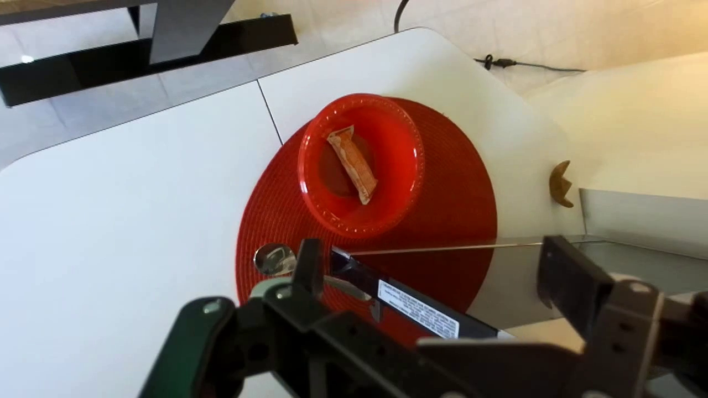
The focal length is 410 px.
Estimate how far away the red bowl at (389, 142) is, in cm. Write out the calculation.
Physical size ≈ 14.9 cm
Opposite edges: (356, 238), (365, 94)
Size in the image = sqrt((365 - 356)^2 + (238 - 94)^2) = 144 px
Depth = focal length * physical size / size in the image = 410 * 14.9 / 144 = 42.4 cm
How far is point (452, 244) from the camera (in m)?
0.55
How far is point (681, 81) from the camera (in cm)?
101.4
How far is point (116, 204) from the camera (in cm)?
36.1
